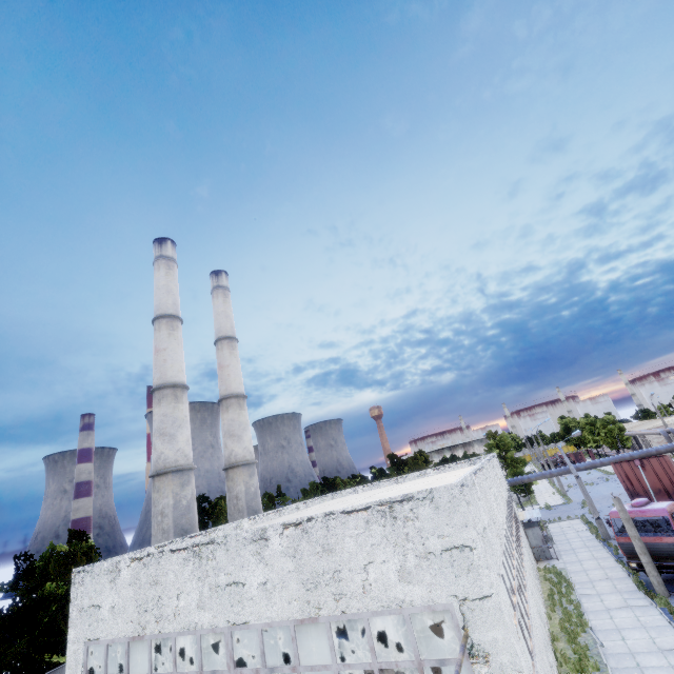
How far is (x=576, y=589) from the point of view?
19.7 metres

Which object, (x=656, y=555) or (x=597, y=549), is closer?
(x=656, y=555)

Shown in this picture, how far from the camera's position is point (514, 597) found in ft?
37.0

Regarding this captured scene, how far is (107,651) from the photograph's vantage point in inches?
544

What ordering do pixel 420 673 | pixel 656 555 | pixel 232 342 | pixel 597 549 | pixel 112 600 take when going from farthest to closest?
pixel 232 342 → pixel 597 549 → pixel 656 555 → pixel 112 600 → pixel 420 673

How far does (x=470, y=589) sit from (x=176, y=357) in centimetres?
2496

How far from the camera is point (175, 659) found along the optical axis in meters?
12.3

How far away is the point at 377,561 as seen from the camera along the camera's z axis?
1011cm

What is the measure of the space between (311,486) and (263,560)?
4012cm

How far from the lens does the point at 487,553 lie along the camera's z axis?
31.2ft

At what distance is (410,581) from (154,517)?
19.5 meters

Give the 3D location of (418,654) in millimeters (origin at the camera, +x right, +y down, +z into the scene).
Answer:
(2202, 8568, 9094)

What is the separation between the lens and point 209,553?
12.8 metres

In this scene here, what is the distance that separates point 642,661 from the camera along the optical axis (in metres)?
12.9

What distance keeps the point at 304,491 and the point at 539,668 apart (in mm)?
40687

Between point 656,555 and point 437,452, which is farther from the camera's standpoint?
point 437,452

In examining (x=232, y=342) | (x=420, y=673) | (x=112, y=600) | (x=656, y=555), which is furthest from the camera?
(x=232, y=342)

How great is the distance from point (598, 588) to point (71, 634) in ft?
89.0

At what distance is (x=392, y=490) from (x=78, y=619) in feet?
65.3

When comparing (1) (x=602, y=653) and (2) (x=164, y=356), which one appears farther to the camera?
(2) (x=164, y=356)

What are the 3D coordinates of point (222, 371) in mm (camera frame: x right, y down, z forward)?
(-11094, 3323, 32719)

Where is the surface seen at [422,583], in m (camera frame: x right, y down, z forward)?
(2.41, 6.92, 9.45)

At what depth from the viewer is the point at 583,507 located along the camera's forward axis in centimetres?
3794
